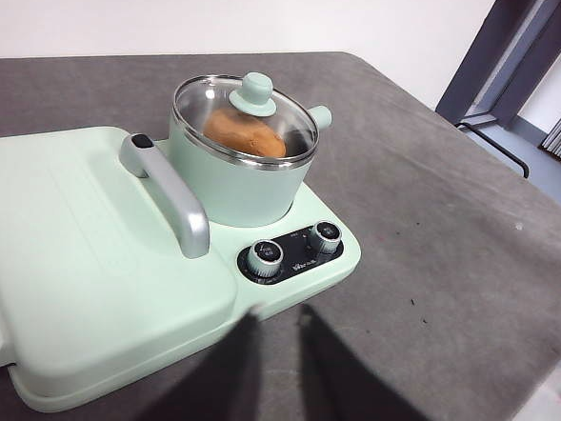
Need the farther of point (283, 234) and point (300, 404) from the camera.
Answer:
point (283, 234)
Point (483, 408) is how far from the camera?
Answer:
approx. 44.9 centimetres
Report the depth value at point (416, 132).
Answer:
approx. 88.7 centimetres
i need the depth for point (161, 201)
Answer:
approx. 39.5 centimetres
For the log: distance between point (416, 132) and point (131, 380)?
Answer:
approx. 73.5 centimetres
Find the distance between point (131, 380) and the camera.
Answer:
approx. 34.1 centimetres
Compute the depth of point (123, 375) in camera coordinates.
Answer:
approx. 32.4 centimetres
